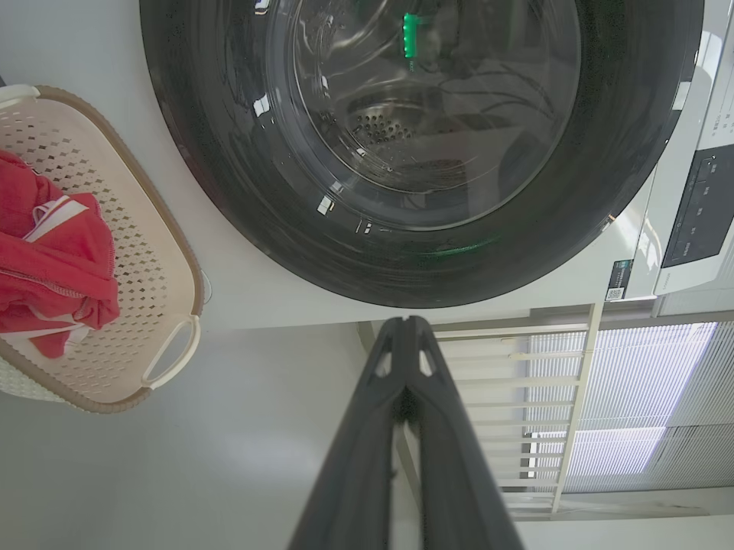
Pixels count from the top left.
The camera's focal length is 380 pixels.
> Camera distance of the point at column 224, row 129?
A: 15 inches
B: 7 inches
A: 15 inches
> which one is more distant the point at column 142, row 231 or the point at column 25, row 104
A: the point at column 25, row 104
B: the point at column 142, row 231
B: the point at column 142, row 231
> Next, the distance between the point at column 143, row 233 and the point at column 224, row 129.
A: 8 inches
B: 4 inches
A: 8 inches
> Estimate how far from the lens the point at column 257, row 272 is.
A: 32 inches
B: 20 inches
B: 20 inches
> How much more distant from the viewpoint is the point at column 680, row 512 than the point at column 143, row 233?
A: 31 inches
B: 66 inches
B: 66 inches
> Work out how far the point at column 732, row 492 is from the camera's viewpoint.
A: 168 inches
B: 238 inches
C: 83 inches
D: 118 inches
C: 83 inches
